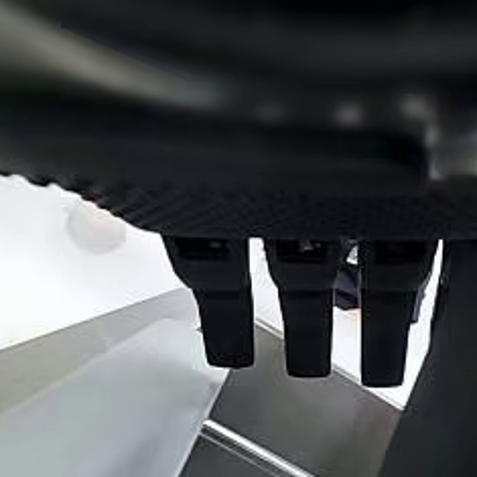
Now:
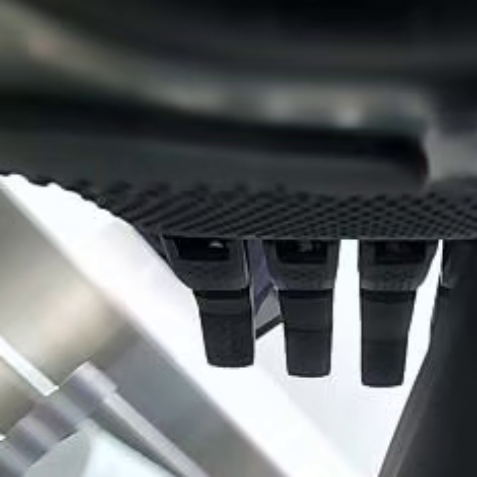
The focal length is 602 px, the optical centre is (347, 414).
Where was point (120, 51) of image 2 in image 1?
on the gripper
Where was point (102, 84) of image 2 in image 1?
on the gripper
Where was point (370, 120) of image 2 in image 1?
on the gripper
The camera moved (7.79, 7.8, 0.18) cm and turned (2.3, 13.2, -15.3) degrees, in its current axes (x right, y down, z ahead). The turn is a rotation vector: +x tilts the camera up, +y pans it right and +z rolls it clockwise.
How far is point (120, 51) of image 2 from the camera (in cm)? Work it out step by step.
In image 1: it moves with the camera, so can't triangulate
Estimated depth ≈ 4.4 cm
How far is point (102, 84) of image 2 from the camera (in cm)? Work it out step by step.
In image 1: it moves with the camera, so can't triangulate
Estimated depth ≈ 4.7 cm
